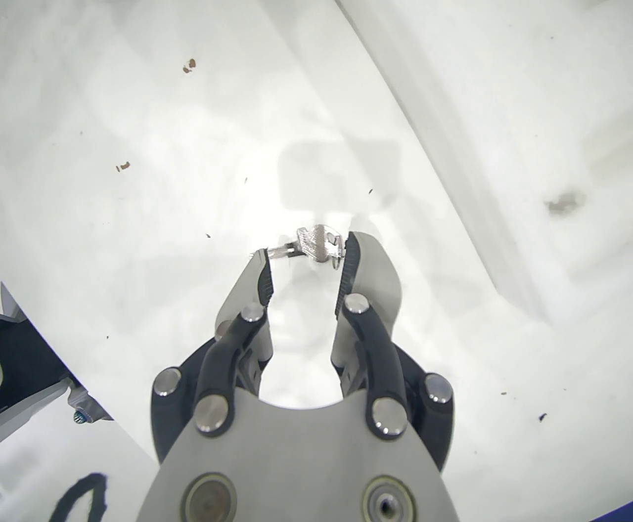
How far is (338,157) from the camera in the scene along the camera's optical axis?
13.9 cm

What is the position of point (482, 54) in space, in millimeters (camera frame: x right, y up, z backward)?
(73, 83, -89)

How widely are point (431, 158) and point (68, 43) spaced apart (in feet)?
0.844

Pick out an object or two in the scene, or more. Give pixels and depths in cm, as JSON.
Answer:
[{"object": "key", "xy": [319, 244], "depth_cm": 15.1}]

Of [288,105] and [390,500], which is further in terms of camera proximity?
[288,105]

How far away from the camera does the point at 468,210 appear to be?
12.0 centimetres

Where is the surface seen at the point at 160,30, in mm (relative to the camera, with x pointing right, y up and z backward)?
(-92, 138, -134)

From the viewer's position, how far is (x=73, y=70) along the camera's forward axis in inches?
5.83

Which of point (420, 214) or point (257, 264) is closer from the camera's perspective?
point (257, 264)

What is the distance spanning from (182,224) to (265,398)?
0.155 metres

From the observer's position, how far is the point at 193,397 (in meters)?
0.068

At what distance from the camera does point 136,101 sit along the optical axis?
0.485ft

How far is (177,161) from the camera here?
0.505ft

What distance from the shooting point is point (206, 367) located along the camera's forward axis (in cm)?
6.9

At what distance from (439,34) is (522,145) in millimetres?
59

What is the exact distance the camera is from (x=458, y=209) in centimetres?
13.1

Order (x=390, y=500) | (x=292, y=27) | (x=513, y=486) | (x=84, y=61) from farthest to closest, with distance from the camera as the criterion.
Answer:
(x=513, y=486), (x=84, y=61), (x=292, y=27), (x=390, y=500)

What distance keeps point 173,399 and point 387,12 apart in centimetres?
15.6
